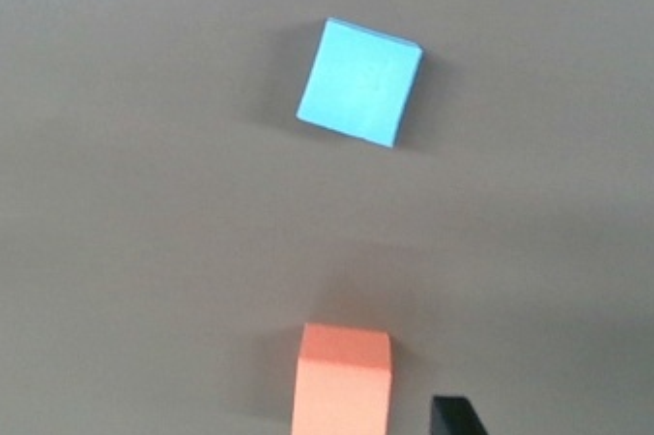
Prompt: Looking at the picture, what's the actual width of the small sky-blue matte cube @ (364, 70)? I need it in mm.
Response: approx. 60 mm

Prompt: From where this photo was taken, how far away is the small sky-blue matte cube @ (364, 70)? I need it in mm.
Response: approx. 454 mm

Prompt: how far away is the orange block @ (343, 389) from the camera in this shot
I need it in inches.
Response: approx. 19 in

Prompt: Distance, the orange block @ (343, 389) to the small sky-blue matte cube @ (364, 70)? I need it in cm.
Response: approx. 21 cm

